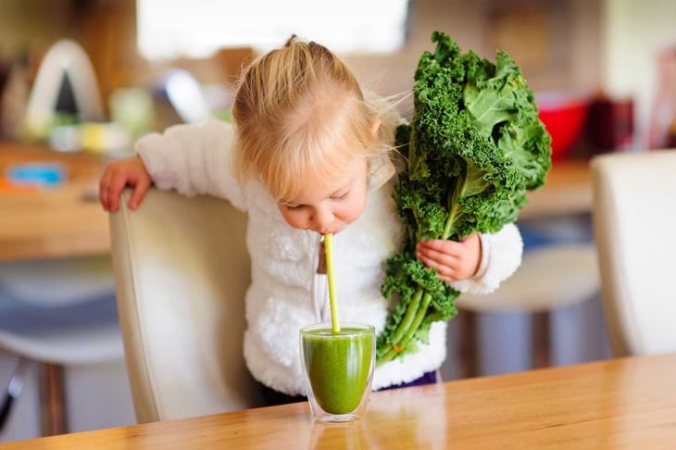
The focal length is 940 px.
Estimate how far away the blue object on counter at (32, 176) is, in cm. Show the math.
Edges: (6, 174), (66, 174)
Physical size ≈ 19.2 cm
Apparent size = 66 − 6 = 60 px
Depth = focal length × physical size / apparent size = 940 × 19.2 / 60 = 300.8 cm
